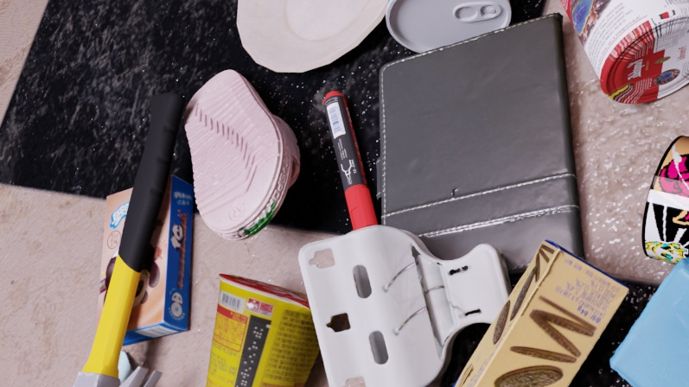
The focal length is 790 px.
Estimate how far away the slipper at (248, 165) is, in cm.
71.8
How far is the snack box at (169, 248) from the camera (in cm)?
75.9
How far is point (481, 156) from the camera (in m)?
0.615
